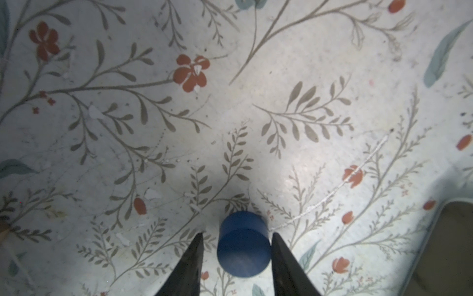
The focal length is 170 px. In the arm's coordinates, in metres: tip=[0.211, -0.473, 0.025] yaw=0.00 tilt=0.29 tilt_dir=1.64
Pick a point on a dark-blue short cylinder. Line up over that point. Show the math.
Dark-blue short cylinder: at (244, 249)
Going straight down, the gripper lands at: (235, 244)
Gap right in the image ≈ 0.005 m
Gap up in the image ≈ 0.002 m
Image right, in the arm's axes = (cos(yaw), sin(yaw)) = (cos(0.00), sin(0.00)) = (1.000, 0.000)
Image up, in the arm's axes = (-sin(yaw), cos(yaw)) = (0.000, 1.000)
Move = gap right × image right + gap up × image up = 0.005 × (1.000, 0.000) + 0.002 × (0.000, 1.000) = (0.005, 0.002) m
Target = tip + move = (0.211, -0.473) + (0.005, 0.002) = (0.216, -0.471) m
Length of the move = √(0.005² + 0.002²) = 0.005 m
Lined up before moving (within 0.02 m)? 0.005 < 0.02, so yes
